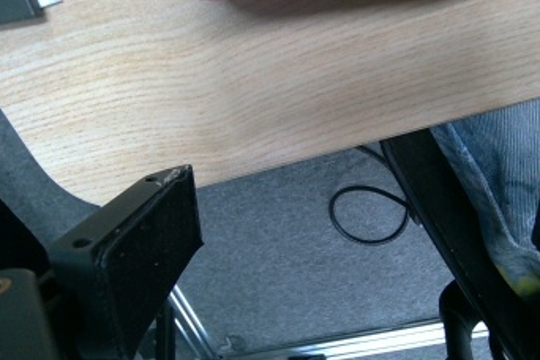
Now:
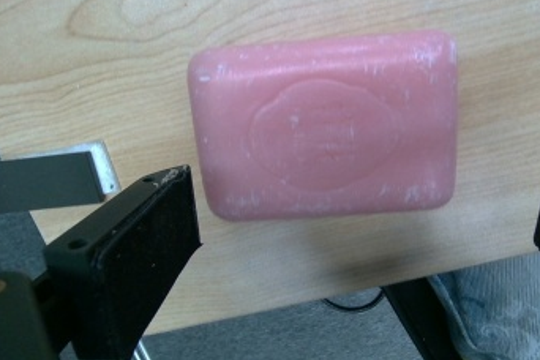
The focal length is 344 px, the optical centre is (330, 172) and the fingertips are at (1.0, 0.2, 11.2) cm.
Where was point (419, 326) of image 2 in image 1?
[446, 236]
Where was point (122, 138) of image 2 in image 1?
out of view
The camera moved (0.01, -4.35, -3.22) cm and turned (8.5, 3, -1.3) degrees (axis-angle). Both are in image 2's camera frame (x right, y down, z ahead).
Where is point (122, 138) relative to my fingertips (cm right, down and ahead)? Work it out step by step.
Same point in image 1: out of view, so can't triangulate
Estimated depth ≈ 12.9 cm
Right of the camera = (x − centre x) × depth / focal length = (122 − 330) × 12.9 / 344 = -7.8 cm
Down from the camera = (y − centre y) × depth / focal length = (138 − 172) × 12.9 / 344 = -1.3 cm
From the fingertips = (right, down, depth) − fingertips = (-7.8, -1.3, 12.9) − (1.0, 0.2, 11.2) = (-8.8, -1.5, 1.7) cm
Between the fingers? no
